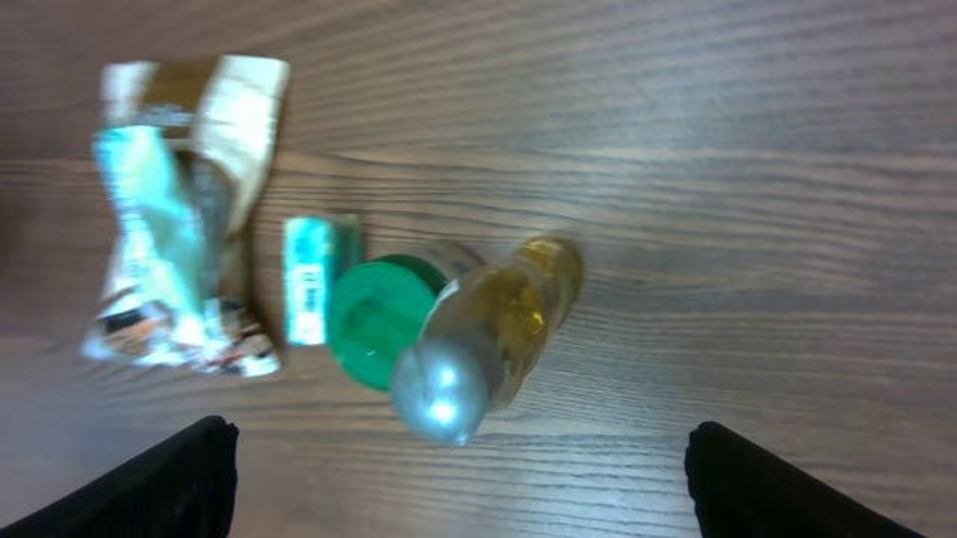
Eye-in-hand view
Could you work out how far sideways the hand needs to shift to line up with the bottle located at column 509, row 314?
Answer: right 1.2 centimeters
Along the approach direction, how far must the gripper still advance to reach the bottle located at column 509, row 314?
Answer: 7.8 centimeters
